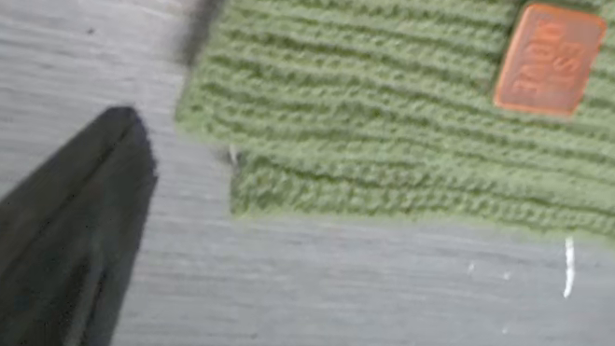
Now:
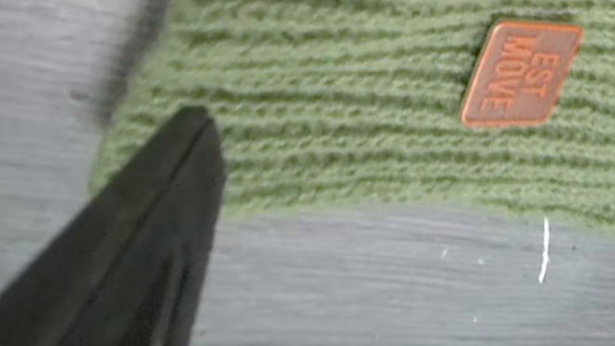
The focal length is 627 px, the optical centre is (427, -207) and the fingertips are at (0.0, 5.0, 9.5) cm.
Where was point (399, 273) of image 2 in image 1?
[430, 285]
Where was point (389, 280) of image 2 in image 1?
[421, 291]
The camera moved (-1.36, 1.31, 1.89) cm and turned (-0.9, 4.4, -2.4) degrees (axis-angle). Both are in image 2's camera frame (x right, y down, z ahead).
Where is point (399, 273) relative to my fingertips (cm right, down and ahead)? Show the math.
Match in image 1: (430, 285)
Lens distortion: small
Without the rotation = (430, 285) rotated by (0.9, -4.4, 2.4) degrees = (362, 270)
Parallax in x = 362 - 399 = -37 px
Pixels from centre = 362 - 427 = -65 px
Depth = (focal length × move right - pixels from centre × move ahead) / parallax = (627 × (-1.36) - (-65) × 1.89) / (-37) = (-852.72 - (-122.85)) / (-37) = -729.87 / (-37) = 19.7 cm
Right of the camera ≈ -0.9 cm
Down from the camera ≈ 14.2 cm
From the fingertips = (right, down, depth) - fingertips = (-0.9, 14.2, 19.7) - (0.0, 5.0, 9.5) = (-0.9, 9.2, 10.2) cm
If I closed now, would that point be between the fingertips? no
